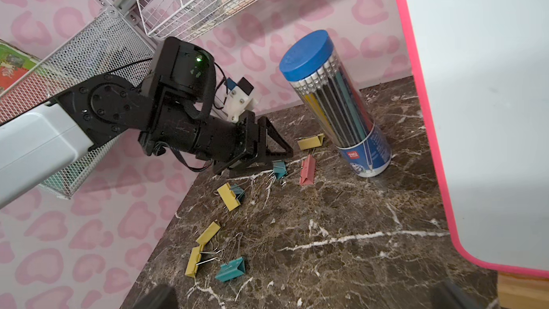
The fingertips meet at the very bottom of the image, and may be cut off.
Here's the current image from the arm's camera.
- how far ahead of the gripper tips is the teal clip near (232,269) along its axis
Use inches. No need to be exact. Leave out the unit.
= 10
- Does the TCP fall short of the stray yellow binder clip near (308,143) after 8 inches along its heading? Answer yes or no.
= Yes
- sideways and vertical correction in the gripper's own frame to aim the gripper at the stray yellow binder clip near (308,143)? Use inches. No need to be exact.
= 1 right, 5 down
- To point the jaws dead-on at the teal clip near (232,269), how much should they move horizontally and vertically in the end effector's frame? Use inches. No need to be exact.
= 4 left, 11 down
